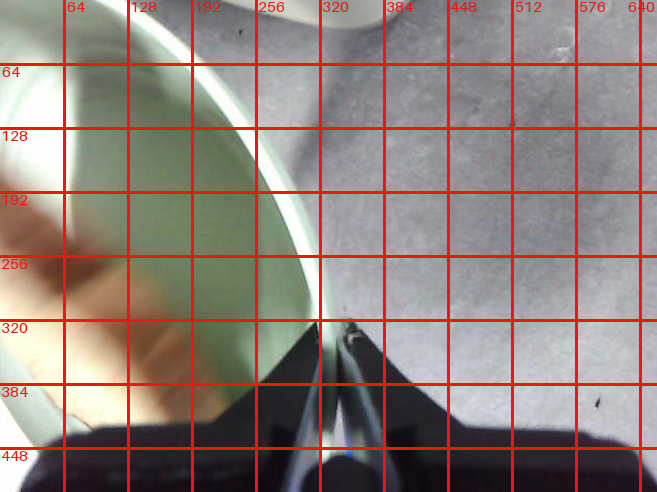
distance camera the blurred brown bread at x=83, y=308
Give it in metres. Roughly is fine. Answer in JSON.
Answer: {"answer_m": 0.17}
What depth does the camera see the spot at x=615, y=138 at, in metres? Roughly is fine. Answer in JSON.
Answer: {"answer_m": 0.27}
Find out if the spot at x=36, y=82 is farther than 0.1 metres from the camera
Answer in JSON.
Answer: {"answer": true}
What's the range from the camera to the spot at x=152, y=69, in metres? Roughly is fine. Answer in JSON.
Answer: {"answer_m": 0.16}
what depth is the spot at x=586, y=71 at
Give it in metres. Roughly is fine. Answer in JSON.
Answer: {"answer_m": 0.27}
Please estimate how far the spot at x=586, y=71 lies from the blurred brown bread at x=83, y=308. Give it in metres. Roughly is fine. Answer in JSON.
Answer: {"answer_m": 0.29}
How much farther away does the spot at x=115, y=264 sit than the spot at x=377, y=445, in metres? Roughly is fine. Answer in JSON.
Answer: {"answer_m": 0.10}
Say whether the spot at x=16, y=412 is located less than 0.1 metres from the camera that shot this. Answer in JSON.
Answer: {"answer": false}
